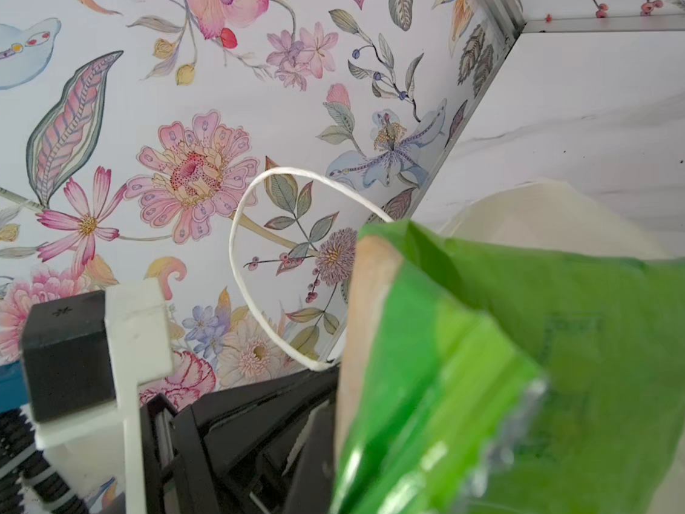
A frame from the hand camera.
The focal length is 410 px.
**Question:** Depth ordering question: the spot at (x=224, y=83) in front of the spot at (x=486, y=43) relative to the camera? True or false?
**Answer:** True.

**Question:** Tell me how far into the scene the spot at (x=68, y=372) sits, measured from the camera. (Unit: centimeters) No need to be exact.
**Answer:** Around 14 cm.

**Question:** Depth-wise, the spot at (x=389, y=189) or the spot at (x=348, y=474): which comes first?
**Answer:** The spot at (x=348, y=474).

**Question:** Depth of the spot at (x=297, y=480) from the viewer? (Unit: centimeters) No need to be exact.
**Answer:** Around 8 cm.

**Question:** Depth reading at the spot at (x=383, y=448)? (Unit: centimeters) No need to be exact.
**Answer:** Around 8 cm.

